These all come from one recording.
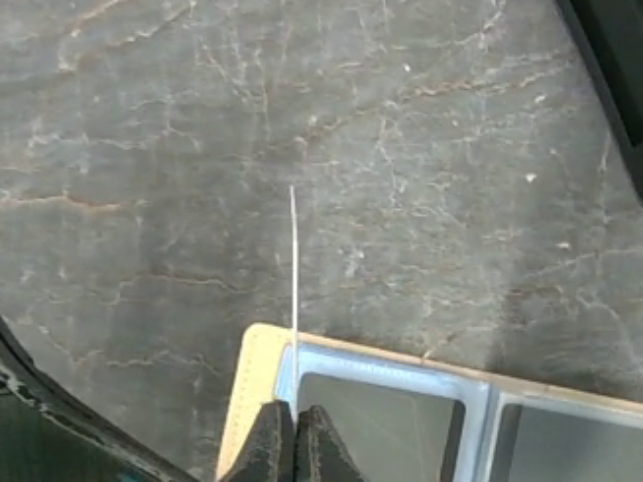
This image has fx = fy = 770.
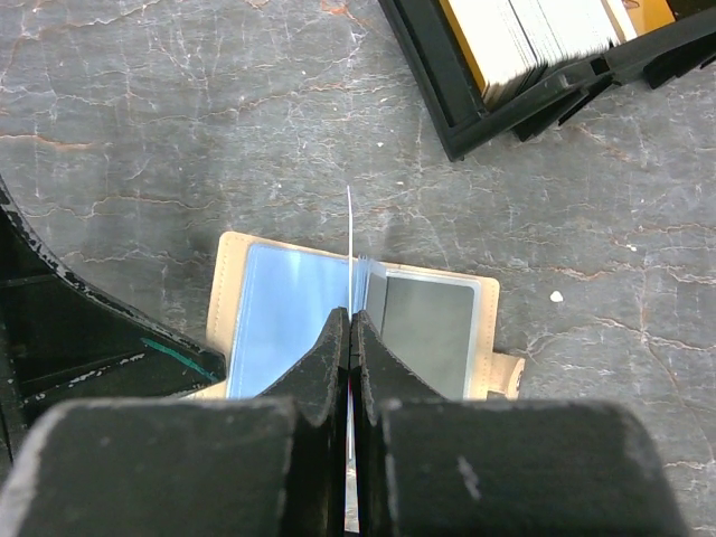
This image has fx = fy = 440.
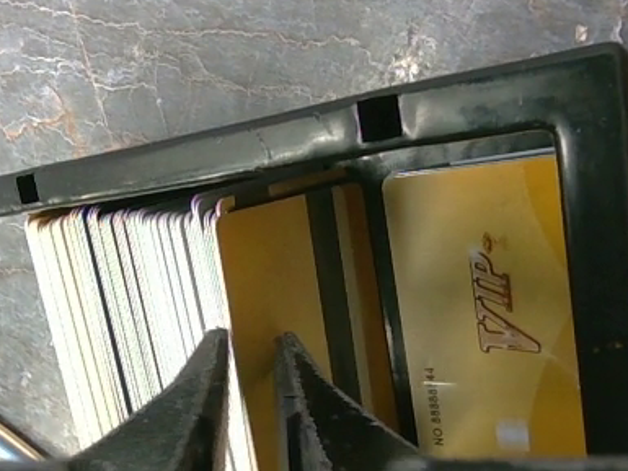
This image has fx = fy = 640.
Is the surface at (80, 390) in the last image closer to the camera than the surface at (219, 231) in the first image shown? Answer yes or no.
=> yes
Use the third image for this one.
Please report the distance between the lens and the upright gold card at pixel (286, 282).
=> 15.9 centimeters
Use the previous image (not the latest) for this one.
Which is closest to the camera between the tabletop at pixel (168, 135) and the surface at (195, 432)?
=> the surface at (195, 432)
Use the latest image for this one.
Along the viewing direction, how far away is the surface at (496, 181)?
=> 16.7 centimeters
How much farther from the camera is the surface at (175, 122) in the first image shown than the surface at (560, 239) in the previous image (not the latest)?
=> 7.0 centimeters
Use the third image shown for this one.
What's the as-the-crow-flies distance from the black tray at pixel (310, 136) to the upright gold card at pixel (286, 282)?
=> 5.7 centimeters
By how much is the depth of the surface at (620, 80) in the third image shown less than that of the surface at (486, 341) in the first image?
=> 16.7 centimeters
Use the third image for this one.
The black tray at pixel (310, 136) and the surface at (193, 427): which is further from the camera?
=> the black tray at pixel (310, 136)
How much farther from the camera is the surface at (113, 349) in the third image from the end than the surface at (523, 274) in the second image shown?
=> 6.0 centimeters
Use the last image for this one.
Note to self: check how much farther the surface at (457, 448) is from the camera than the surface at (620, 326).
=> 9.3 centimeters
